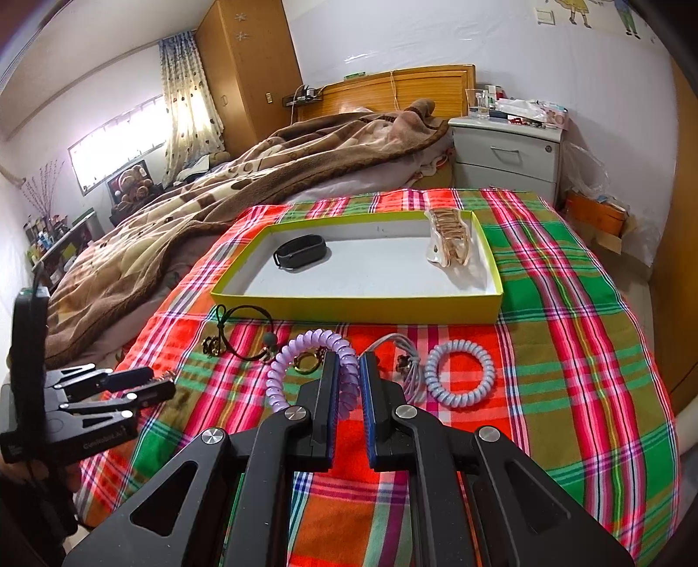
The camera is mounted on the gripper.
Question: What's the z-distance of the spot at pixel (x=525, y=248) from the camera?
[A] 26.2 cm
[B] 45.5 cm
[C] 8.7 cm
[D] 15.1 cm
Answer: [A]

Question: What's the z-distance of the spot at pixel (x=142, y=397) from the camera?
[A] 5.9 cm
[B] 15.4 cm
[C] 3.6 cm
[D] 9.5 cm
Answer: [B]

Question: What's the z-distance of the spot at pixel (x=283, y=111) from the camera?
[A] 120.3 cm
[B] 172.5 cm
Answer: [B]

